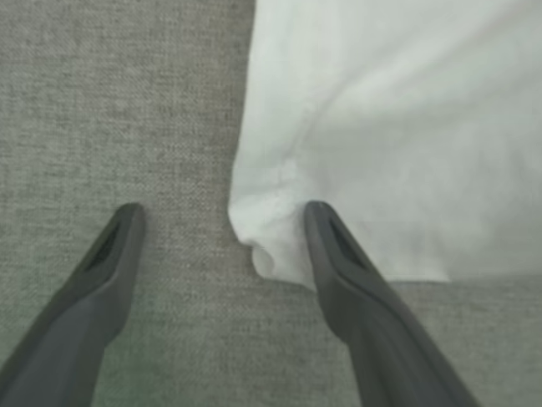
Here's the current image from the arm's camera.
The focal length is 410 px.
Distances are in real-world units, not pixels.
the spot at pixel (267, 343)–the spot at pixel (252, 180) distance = 39 mm
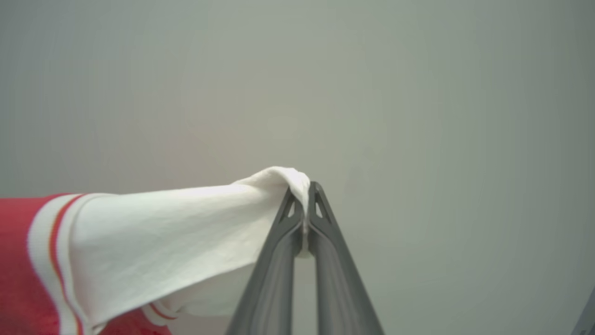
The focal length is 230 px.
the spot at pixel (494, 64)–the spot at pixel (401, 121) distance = 120 mm
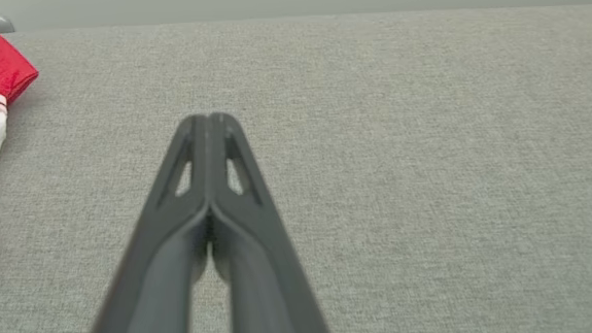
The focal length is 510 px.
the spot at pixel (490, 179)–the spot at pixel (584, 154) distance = 63 mm
